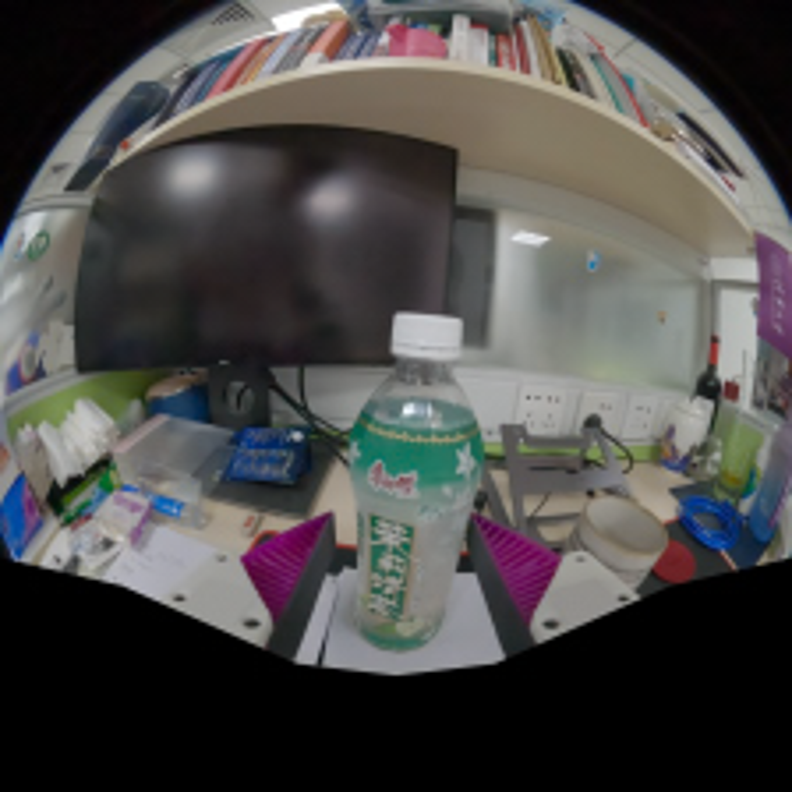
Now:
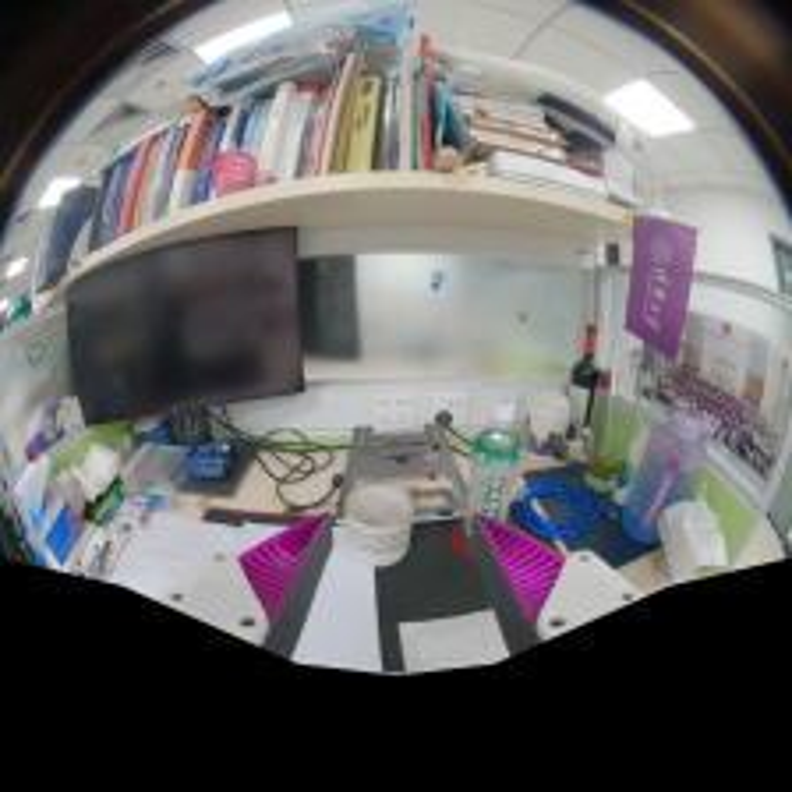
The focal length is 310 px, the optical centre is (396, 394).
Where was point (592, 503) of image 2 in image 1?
[731, 515]
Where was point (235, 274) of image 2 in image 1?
[367, 179]
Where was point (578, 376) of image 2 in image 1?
[702, 387]
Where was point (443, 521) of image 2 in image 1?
hidden
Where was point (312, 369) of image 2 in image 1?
hidden
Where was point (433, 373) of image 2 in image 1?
[579, 368]
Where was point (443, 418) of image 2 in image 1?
[592, 423]
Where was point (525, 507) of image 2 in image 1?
[690, 520]
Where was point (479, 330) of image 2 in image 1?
[626, 325]
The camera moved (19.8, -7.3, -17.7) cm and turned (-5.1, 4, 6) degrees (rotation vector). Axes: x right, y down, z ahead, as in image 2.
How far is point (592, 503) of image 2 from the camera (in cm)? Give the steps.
Match in image 1: (731, 515)
Lens distortion: too large to triangulate
Depth by eye ≈ 44.1 cm
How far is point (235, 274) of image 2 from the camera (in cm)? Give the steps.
Match in image 1: (367, 179)
Lens distortion: too large to triangulate
Depth by eye ≈ 46.1 cm
